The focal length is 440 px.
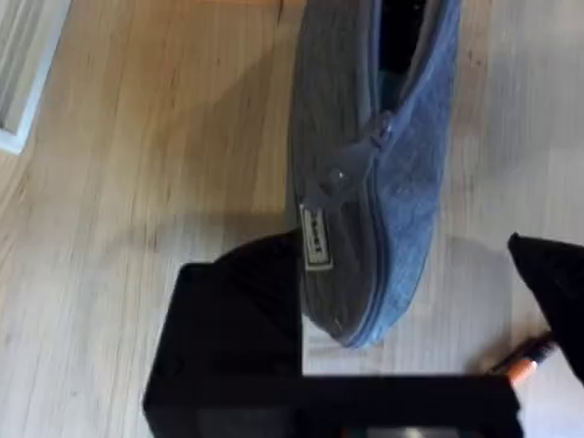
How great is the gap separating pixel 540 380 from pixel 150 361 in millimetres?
240

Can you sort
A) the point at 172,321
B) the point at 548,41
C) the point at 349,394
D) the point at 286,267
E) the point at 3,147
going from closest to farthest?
the point at 349,394, the point at 172,321, the point at 286,267, the point at 3,147, the point at 548,41

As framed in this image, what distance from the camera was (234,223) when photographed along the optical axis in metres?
0.278

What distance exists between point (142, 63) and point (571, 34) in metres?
0.283

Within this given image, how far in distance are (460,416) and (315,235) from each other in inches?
6.07

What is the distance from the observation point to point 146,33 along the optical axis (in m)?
0.291

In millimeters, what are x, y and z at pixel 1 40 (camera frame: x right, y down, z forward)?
(-172, -106, 269)

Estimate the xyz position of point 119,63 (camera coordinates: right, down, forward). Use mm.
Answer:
(-110, -99, 288)

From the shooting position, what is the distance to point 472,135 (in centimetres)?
28.4

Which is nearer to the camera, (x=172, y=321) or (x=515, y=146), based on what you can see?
(x=172, y=321)

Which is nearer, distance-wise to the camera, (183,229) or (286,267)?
(286,267)

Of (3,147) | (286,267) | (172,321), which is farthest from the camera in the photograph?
(3,147)

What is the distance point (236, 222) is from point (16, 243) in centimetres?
13.5

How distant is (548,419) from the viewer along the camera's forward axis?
0.267 metres

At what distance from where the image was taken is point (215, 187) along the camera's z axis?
0.280 m

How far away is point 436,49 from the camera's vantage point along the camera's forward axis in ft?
0.611

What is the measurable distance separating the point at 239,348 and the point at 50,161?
23.1 centimetres

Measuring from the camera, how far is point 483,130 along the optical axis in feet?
0.933

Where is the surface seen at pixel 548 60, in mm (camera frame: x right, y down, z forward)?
(170, -105, 289)

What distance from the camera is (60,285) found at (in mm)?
274

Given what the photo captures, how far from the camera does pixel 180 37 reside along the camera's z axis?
0.953ft

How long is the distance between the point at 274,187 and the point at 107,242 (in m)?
0.108

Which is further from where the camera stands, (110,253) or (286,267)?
(110,253)
